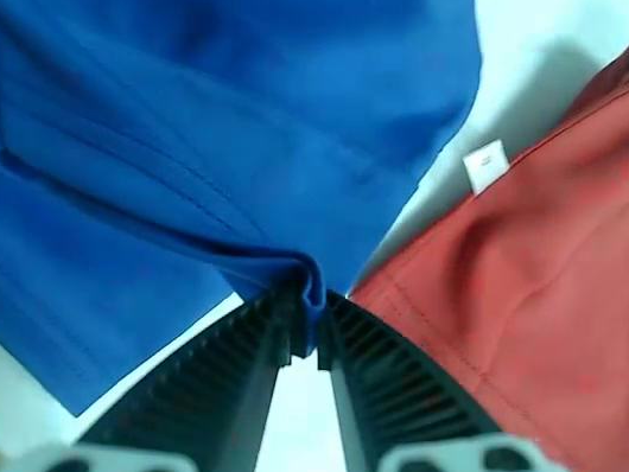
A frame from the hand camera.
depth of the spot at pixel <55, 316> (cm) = 18.6
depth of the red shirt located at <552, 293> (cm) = 21.1
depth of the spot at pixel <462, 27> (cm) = 19.3
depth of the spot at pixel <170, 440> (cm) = 8.5
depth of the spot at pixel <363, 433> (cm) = 8.7
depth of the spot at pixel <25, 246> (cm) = 18.1
